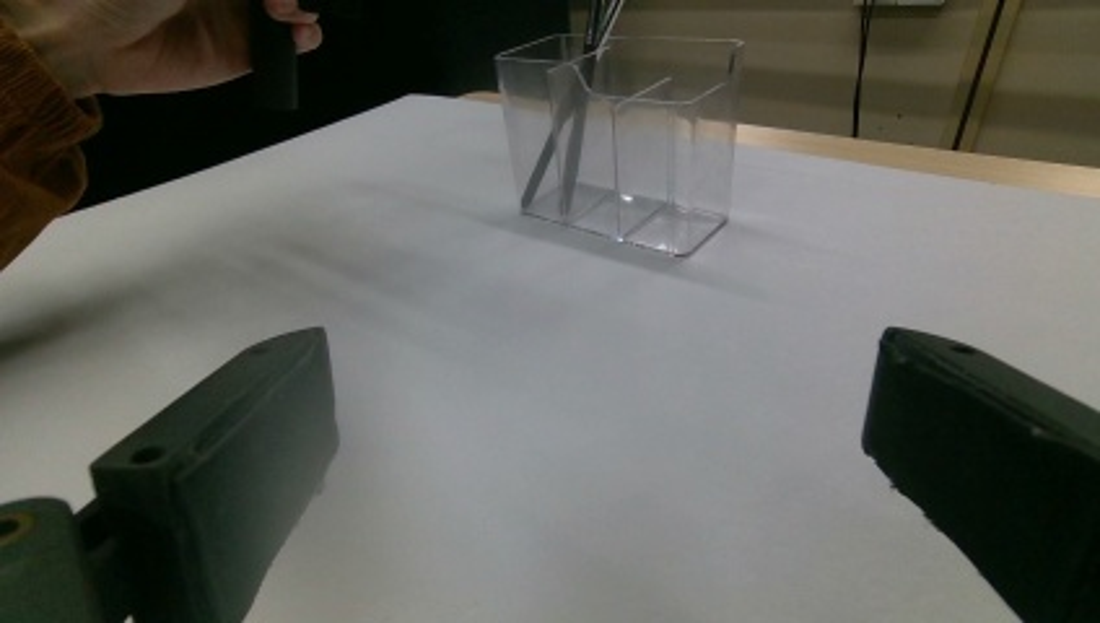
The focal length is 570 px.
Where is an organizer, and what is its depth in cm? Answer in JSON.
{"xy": [621, 112], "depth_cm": 28.4}
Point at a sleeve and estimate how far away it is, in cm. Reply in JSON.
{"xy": [47, 123], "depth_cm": 27.1}
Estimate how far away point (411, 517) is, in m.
0.20
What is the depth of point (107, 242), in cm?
42.4
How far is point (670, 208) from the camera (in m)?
0.30
